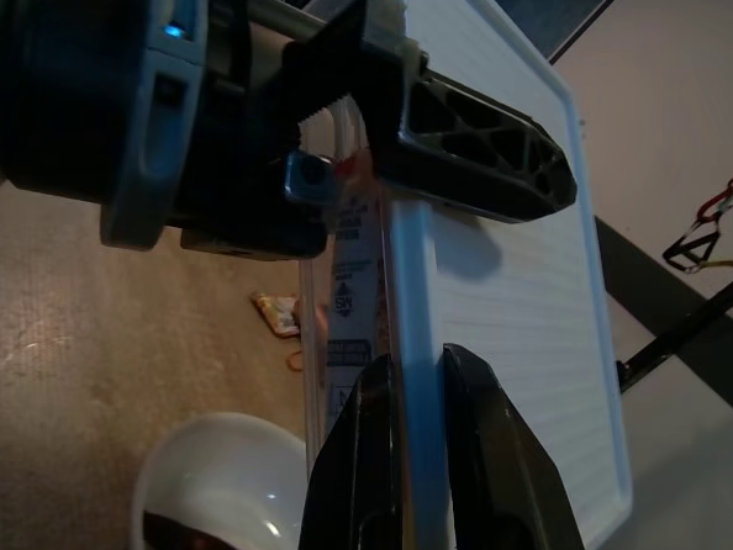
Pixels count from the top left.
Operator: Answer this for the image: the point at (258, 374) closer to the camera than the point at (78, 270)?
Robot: No
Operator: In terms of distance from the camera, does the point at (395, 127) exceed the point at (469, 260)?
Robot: No
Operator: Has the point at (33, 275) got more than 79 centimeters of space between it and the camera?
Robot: No
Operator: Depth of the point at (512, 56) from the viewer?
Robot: 21.4 centimeters
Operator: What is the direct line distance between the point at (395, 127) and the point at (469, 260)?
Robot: 4.7 centimeters
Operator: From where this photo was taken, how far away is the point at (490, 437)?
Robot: 7.8 centimeters
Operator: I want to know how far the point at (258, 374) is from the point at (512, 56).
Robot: 36.9 centimeters
